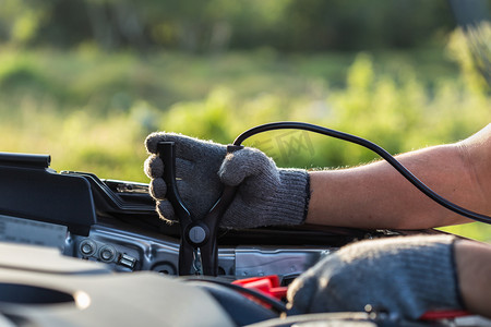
is the gray knitted glove @ (382, 277) nearer to camera compared to the point at (318, 244)
True or false?
Answer:
True.
Is the point at (253, 225) out past 2 feet from the camera? True or false?
Answer:
True.
How much distance separates the camera from the point at (189, 250) (feet)?
Answer:
Somewhere near 4.3 feet.
Depth reading at the point at (205, 261) (feet)?
Answer:
Roughly 4.3 feet from the viewpoint.
How far is it from the point at (189, 250) over to the gray knitted glove @ (382, 277) (feet)?
Answer:
The distance is about 1.3 feet.
Based on this photo, what's the distance between the point at (205, 261) and the point at (253, 225) (feet)?
Answer:
They're about 0.3 feet apart.
